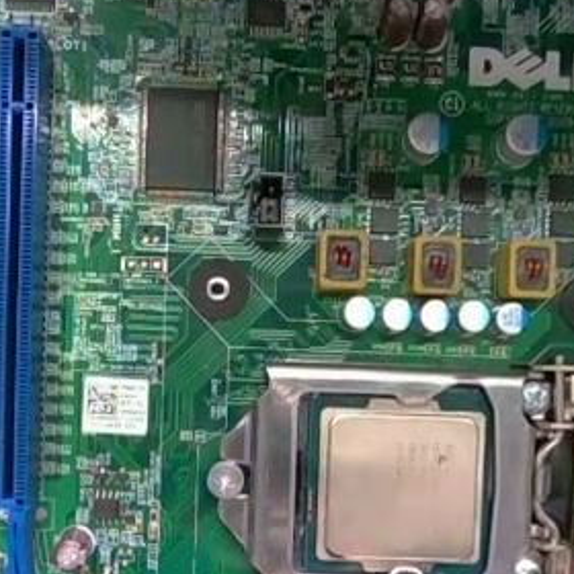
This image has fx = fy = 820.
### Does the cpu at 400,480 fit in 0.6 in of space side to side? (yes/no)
No

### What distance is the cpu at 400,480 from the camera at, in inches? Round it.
Depth: 6 in.

